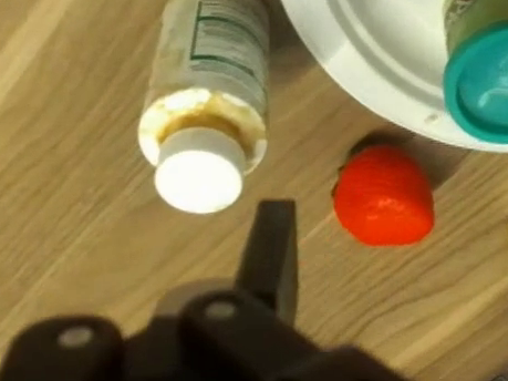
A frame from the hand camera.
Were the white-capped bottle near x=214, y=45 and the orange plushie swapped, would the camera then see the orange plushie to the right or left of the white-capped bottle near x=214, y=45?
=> left
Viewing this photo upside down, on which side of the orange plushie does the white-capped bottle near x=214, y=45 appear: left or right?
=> right
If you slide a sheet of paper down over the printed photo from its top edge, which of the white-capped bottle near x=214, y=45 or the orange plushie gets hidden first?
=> the white-capped bottle
